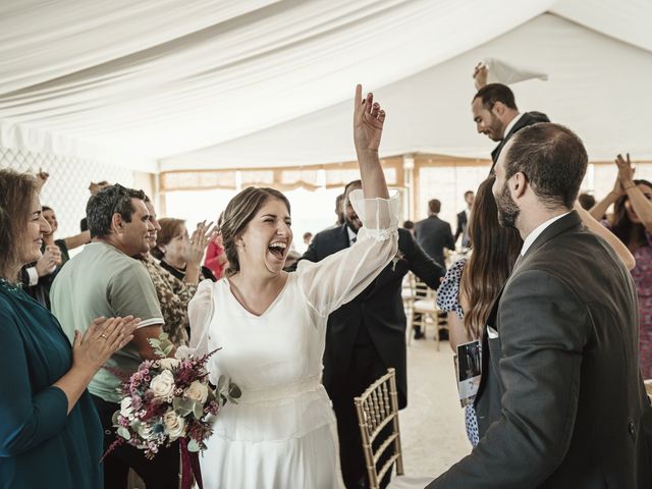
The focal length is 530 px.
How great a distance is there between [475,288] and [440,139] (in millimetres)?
7614

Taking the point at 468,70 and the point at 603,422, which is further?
the point at 468,70

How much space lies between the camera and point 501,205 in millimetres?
1201

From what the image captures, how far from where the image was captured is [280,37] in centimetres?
447

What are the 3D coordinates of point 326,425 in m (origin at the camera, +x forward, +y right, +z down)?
(1.62, 0.00, 0.55)

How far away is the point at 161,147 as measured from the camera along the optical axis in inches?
331

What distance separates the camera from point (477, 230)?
5.82 ft

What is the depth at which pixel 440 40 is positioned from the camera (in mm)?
7219

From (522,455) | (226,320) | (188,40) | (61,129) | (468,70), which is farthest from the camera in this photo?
(468,70)

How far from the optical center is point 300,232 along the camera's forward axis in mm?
10375

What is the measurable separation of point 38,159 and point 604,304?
19.6 feet

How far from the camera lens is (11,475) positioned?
130 cm

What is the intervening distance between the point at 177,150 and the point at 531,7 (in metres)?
6.00

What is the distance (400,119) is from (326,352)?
6.86 metres

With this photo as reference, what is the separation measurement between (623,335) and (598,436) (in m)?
0.20

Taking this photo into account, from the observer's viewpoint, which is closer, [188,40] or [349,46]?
[188,40]

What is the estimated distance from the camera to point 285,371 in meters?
1.57

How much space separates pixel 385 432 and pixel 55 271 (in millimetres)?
2343

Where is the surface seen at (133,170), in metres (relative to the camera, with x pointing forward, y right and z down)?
(8.94, -3.25, -1.25)

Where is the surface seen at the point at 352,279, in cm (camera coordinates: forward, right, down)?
(156, 8, 10)

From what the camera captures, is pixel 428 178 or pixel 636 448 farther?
pixel 428 178

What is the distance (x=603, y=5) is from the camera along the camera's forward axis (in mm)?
7344

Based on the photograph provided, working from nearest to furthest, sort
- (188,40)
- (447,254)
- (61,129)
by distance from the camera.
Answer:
(188,40) → (61,129) → (447,254)
